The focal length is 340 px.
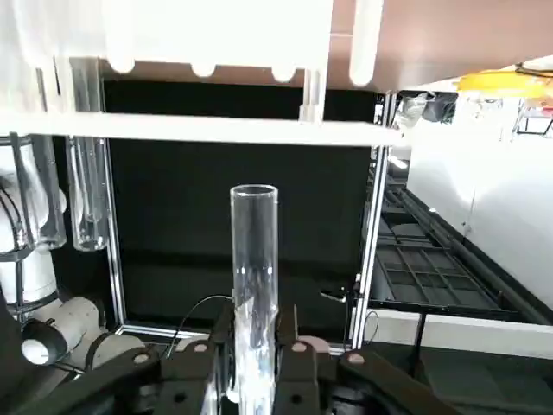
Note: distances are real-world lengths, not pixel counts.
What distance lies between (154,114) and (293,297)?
98.8cm

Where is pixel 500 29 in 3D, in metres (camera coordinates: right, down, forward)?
(0.218, -0.179, 0.326)

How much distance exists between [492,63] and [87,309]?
1.052 meters

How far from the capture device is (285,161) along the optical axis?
1369mm

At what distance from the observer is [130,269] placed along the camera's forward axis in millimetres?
1527

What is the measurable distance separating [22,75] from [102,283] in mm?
1553

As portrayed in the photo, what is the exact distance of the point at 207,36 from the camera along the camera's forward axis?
152 mm

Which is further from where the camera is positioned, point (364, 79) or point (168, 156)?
point (168, 156)

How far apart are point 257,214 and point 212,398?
63 millimetres

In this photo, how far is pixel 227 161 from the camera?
1.384 m

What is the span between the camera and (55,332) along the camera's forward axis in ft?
2.663

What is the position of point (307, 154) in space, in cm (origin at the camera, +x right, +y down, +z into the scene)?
(11.7, -23.4, 135.5)

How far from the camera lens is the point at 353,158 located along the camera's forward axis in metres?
1.345

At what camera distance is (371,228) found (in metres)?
1.355

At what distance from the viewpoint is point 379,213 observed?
1340mm

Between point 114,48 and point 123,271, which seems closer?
point 114,48

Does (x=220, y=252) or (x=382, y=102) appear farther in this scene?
(x=220, y=252)

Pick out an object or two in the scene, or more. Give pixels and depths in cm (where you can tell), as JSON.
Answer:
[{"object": "rack", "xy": [199, 128], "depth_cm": 13.7}, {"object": "clear glass test tube", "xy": [254, 259]}]
